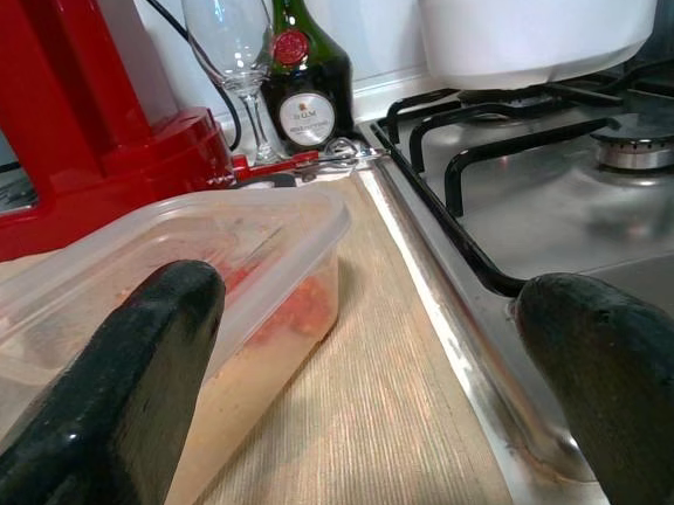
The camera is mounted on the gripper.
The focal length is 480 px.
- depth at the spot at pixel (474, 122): 43.0 centimeters.
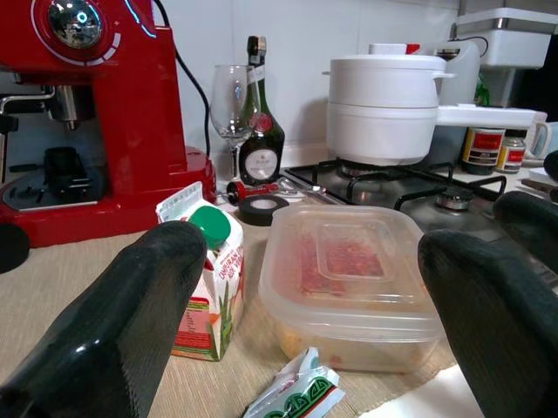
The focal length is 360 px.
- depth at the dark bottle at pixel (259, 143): 58.4 centimeters.
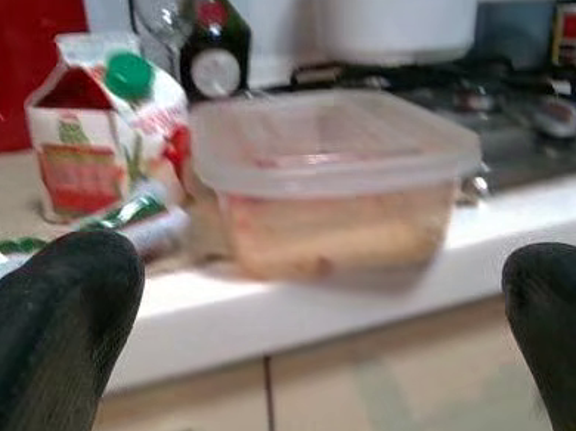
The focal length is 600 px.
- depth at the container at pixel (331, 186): 26.0 centimeters.
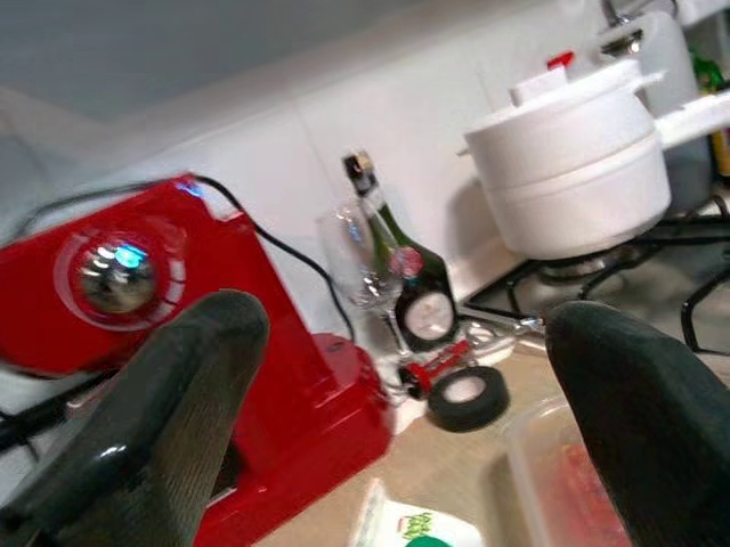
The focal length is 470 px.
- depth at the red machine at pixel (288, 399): 38.0 centimeters.
